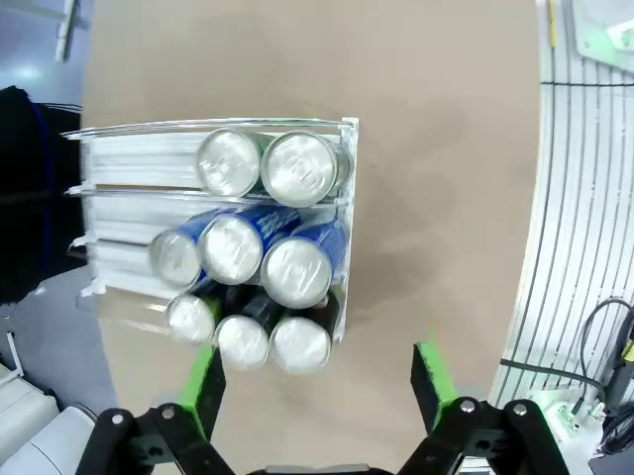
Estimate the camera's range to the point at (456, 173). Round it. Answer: approx. 0.35m
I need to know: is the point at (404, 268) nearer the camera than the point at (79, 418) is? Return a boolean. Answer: true
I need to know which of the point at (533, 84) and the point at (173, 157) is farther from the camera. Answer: the point at (173, 157)
